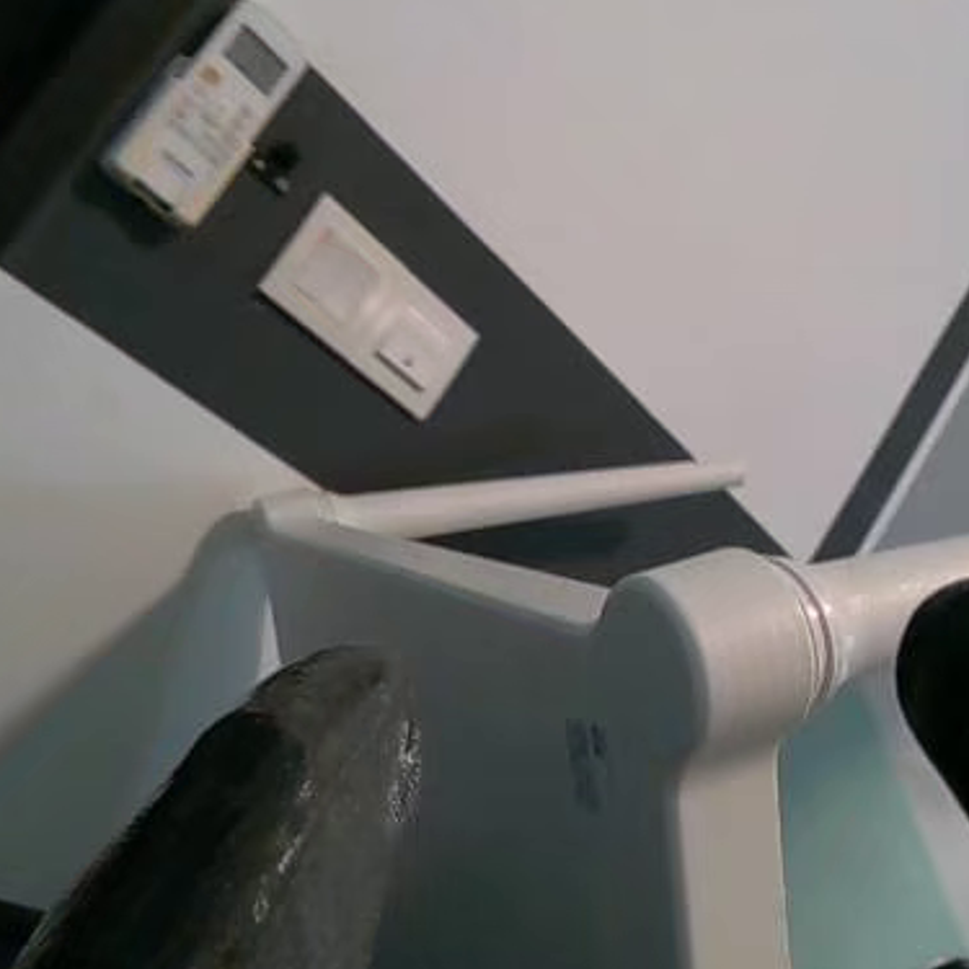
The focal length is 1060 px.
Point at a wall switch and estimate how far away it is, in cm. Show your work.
Location: (368, 303)
Opposite edges: (337, 353), (405, 269)
Size in pixels = √((405 − 337)² + (353 − 269)²) = 108 px
True size ≈ 7.3 cm
Distance = focal length × true size / size in pixels = 1060 × 7.3 / 108 = 71.6 cm
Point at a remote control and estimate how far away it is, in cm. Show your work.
Location: (202, 107)
Opposite edges: (142, 197), (276, 27)
Size in pixels = √((276 − 142)² + (197 − 27)²) = 216 px
True size ≈ 12.4 cm
Distance = focal length × true size / size in pixels = 1060 × 12.4 / 216 = 60.9 cm
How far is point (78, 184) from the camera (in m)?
0.57
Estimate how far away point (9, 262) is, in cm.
56.3
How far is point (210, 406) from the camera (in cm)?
64.6
